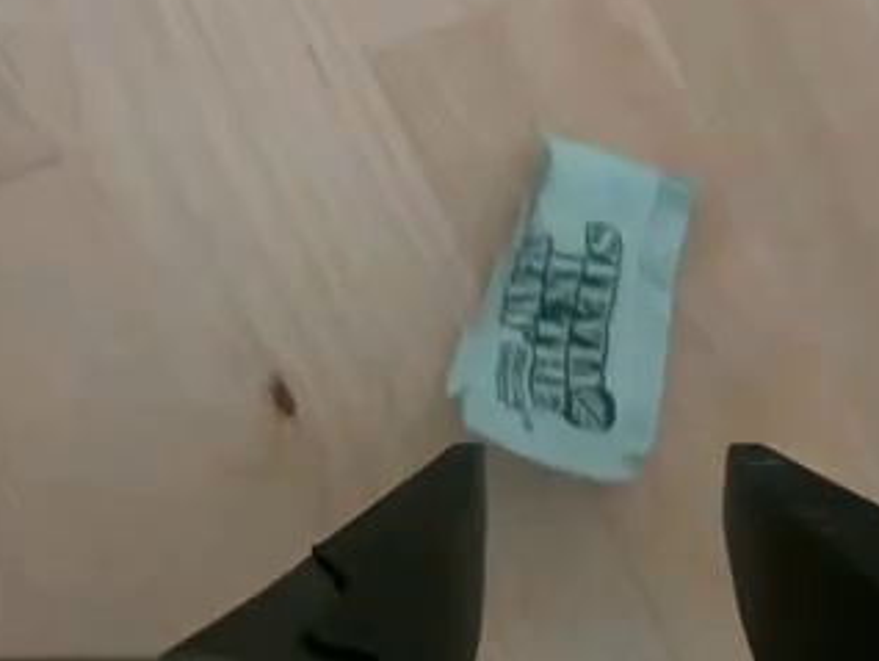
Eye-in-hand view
The physical width of the pale green packet seen at (556, 371) comes out to 3.0 cm.
The span of the pale green packet seen at (556, 371) along its longest direction is 5.0 cm.
The depth at the pale green packet seen at (556, 371) is 14.0 cm.
